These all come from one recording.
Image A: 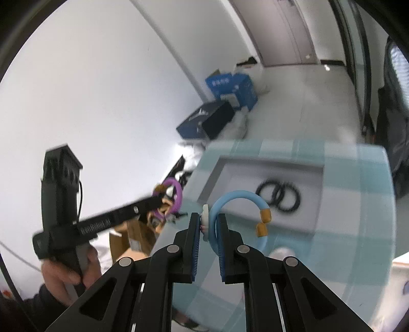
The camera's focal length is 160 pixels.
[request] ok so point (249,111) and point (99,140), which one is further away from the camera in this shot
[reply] Point (249,111).
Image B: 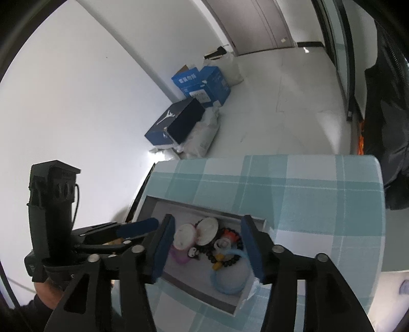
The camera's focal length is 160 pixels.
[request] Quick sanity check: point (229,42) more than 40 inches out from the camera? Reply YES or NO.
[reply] YES.
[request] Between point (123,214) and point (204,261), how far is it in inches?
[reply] 36.5 inches.
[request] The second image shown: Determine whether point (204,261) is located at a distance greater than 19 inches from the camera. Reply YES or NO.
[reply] NO.
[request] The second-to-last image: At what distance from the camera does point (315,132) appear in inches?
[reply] 30.7 inches.
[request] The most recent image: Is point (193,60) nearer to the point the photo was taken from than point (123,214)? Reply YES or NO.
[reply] NO.
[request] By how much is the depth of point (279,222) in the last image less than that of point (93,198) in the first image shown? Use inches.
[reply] 22.2 inches.
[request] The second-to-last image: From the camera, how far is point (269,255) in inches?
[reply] 7.8 inches.
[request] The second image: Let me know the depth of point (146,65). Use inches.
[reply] 34.9 inches.
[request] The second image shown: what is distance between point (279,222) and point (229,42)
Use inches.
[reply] 90.4 inches.
